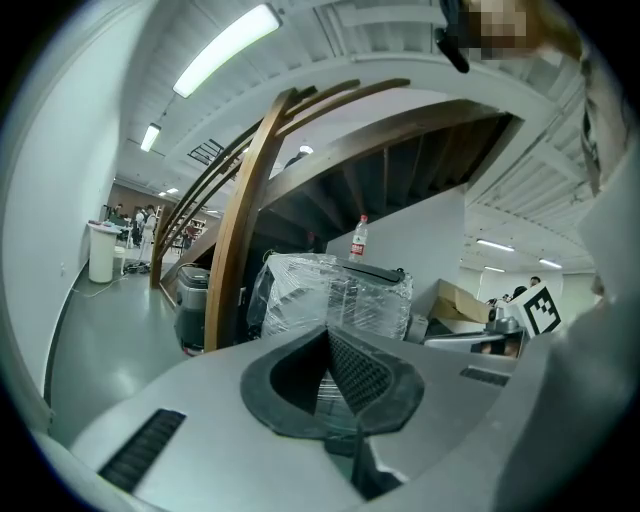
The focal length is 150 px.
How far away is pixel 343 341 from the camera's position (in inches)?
3.55

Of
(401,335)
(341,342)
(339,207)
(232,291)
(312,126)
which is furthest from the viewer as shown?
(339,207)

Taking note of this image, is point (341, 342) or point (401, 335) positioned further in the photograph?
point (401, 335)

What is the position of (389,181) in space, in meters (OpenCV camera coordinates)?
(0.644, -0.703, 1.292)

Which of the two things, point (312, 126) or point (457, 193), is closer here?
point (312, 126)

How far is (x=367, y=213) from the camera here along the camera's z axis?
5.965 ft

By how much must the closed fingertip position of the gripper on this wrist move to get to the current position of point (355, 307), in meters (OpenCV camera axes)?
(0.117, 0.144, 0.430)

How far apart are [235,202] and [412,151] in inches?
47.76

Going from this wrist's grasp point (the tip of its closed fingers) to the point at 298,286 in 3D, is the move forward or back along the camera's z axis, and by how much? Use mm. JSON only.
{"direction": "forward", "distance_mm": 475}

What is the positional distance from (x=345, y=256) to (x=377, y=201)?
2.716ft

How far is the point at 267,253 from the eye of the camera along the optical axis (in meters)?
1.336

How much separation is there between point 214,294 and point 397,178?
169.1 cm

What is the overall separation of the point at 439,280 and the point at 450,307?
24.49 inches

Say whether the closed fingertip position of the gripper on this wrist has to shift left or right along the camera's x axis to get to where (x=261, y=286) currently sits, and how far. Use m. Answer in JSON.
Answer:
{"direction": "left", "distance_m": 0.319}

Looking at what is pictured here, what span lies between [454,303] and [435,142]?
129.0 centimetres

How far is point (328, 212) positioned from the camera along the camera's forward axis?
4.325 feet

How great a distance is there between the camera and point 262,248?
1380mm

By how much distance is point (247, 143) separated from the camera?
0.974 m

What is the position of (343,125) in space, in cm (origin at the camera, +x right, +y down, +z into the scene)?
(17.0, -103.0, 97.7)

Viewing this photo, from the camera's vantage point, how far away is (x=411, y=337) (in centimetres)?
121.2

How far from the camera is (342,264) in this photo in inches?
23.55

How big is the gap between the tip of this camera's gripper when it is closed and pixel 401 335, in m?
0.606

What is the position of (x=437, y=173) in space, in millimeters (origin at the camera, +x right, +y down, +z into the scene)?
(1249, -884, 1284)

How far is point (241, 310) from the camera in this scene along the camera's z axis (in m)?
1.270

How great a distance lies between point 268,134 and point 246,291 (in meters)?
1.264

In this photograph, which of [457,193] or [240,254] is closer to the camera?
[240,254]

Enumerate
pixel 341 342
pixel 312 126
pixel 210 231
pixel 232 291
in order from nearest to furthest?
pixel 341 342 < pixel 232 291 < pixel 312 126 < pixel 210 231
